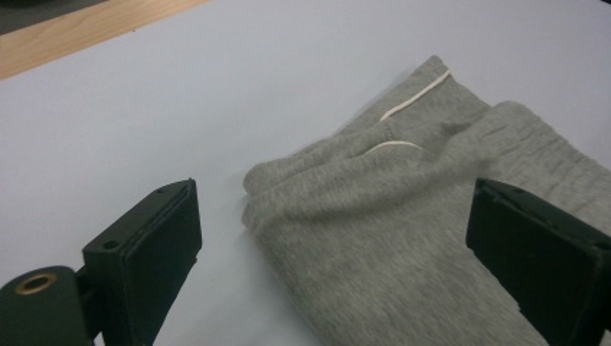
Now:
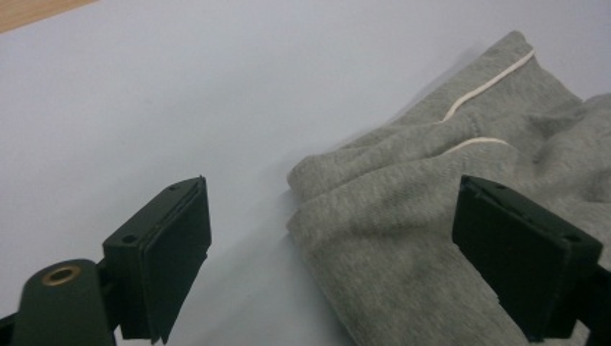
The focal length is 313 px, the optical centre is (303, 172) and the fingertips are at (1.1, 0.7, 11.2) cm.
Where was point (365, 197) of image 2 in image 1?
[296, 191]
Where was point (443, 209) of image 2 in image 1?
[357, 197]
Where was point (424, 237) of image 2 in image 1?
[348, 221]
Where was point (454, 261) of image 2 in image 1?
[371, 238]
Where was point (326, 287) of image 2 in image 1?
[270, 265]
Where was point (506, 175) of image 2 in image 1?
[410, 169]
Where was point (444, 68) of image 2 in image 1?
[380, 88]
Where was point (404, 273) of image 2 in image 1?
[331, 249]
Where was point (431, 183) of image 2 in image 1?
[348, 178]
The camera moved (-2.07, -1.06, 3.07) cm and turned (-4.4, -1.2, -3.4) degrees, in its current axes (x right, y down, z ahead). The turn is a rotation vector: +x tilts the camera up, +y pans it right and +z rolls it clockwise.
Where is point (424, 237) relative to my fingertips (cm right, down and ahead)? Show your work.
Same point in image 1: (348, 221)
Lens distortion: small
Corrected for the turn = (348, 221) rotated by (4.4, 1.2, 3.4) degrees = (352, 199)
Parallax in x = 352 - 424 = -72 px
Pixels from centre = 352 - 303 = 49 px
Depth = (focal length · move right - pixels from centre · move ahead) / parallax = (313 · (-2.07) - 49 · 3.07) / (-72) = (-647.91 - 150.43) / (-72) = -798.34 / (-72) = 11.1 cm
Right of the camera = (x - centre x) · depth / focal length = (424 - 303) · 11.1 / 313 = 4.3 cm
Down from the camera = (y - centre y) · depth / focal length = (237 - 172) · 11.1 / 313 = 2.3 cm
Offset = (right, down, depth) - fingertips = (4.3, 2.3, 11.1) - (1.1, 0.7, 11.2) = (3.2, 1.6, -0.1) cm
Would the fingertips close on that exact spot? maybe
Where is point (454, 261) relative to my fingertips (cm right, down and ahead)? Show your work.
Same point in image 1: (371, 238)
Lens distortion: small
Corrected for the turn = (371, 238) rotated by (4.4, 1.2, 3.4) degrees = (374, 218)
Parallax in x = 374 - 454 = -80 px
Pixels from centre = 374 - 303 = 71 px
Depth = (focal length · move right - pixels from centre · move ahead) / parallax = (313 · (-2.07) - 71 · 3.07) / (-80) = (-647.91 - 217.97) / (-80) = -865.88 / (-80) = 10.8 cm
Right of the camera = (x - centre x) · depth / focal length = (454 - 303) · 10.8 / 313 = 5.2 cm
Down from the camera = (y - centre y) · depth / focal length = (261 - 172) · 10.8 / 313 = 3.1 cm
Offset = (right, down, depth) - fingertips = (5.2, 3.1, 10.8) - (1.1, 0.7, 11.2) = (4.1, 2.4, -0.4) cm
Would the fingertips close on that exact spot? no
